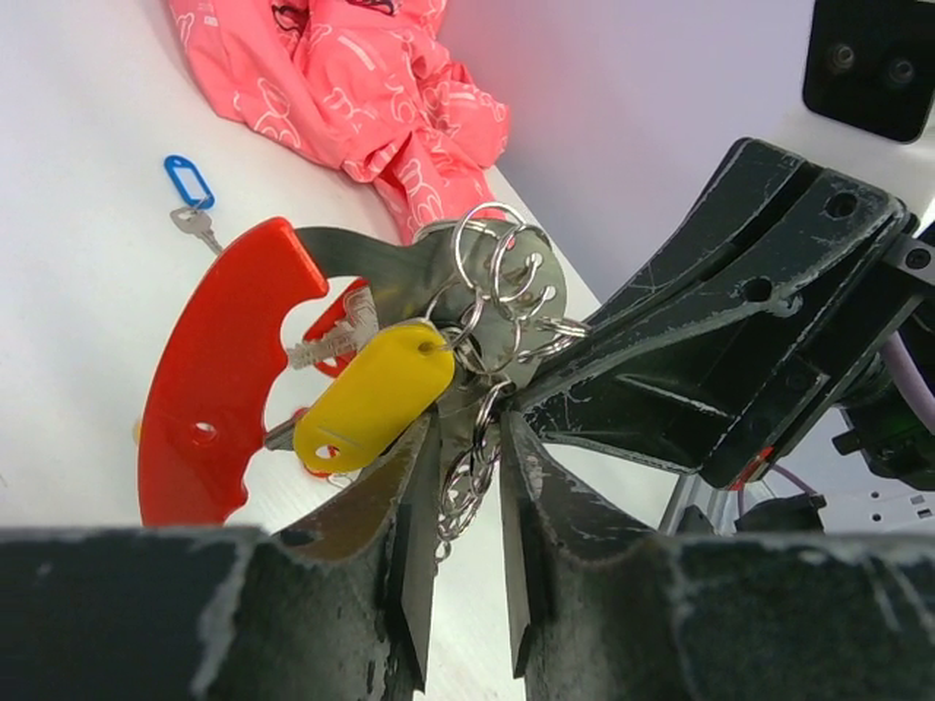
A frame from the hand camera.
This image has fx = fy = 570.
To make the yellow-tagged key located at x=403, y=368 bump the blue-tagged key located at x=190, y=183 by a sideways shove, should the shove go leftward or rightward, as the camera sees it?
leftward
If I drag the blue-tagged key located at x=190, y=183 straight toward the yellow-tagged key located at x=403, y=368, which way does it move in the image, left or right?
right
